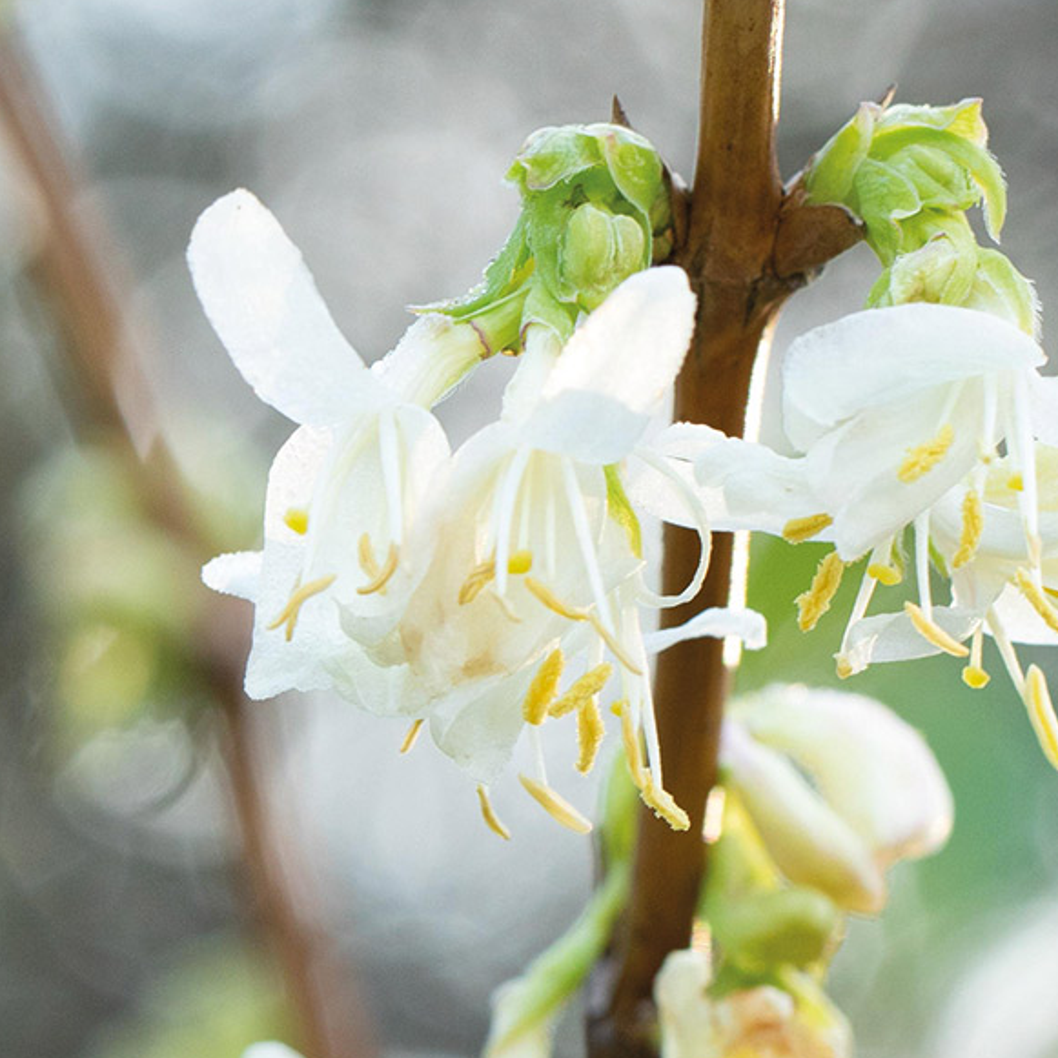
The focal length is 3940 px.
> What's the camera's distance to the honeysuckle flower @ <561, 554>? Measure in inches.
5.7 inches.
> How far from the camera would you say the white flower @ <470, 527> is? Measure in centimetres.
14.4 centimetres.
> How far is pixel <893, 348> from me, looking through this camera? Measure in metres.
0.141 metres.
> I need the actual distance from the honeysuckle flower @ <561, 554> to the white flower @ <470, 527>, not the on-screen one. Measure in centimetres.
0.4 centimetres.
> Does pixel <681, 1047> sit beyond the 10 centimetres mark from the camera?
Yes.
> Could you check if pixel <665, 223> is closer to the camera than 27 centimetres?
Yes.
